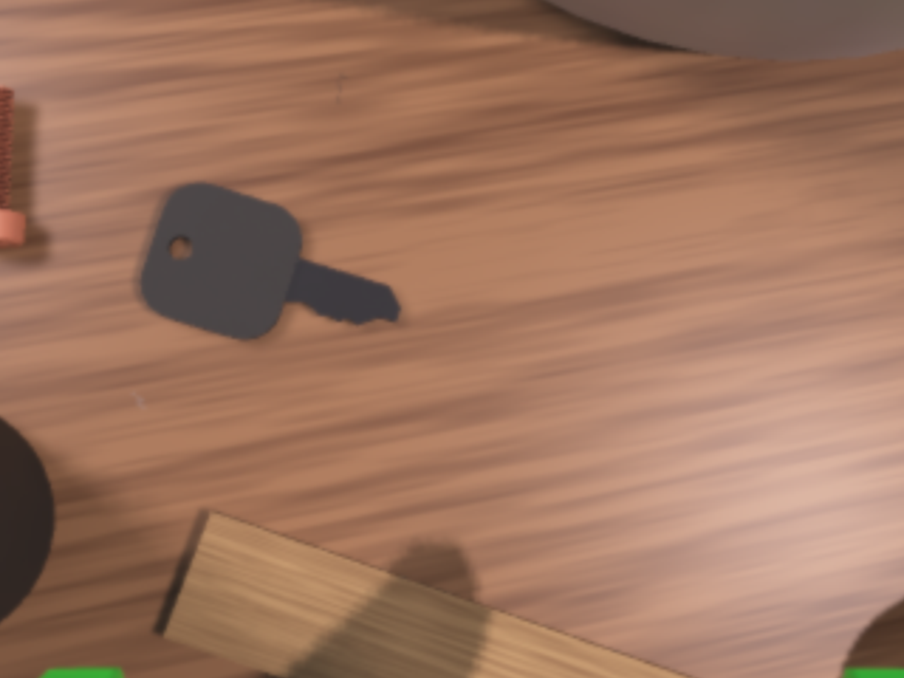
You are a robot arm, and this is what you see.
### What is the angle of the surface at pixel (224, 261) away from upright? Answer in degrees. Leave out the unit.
90

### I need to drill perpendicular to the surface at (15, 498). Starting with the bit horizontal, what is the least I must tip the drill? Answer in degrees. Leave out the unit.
0

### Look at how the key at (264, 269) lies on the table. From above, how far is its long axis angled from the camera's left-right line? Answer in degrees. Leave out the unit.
17

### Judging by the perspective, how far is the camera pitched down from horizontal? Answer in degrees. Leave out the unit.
83

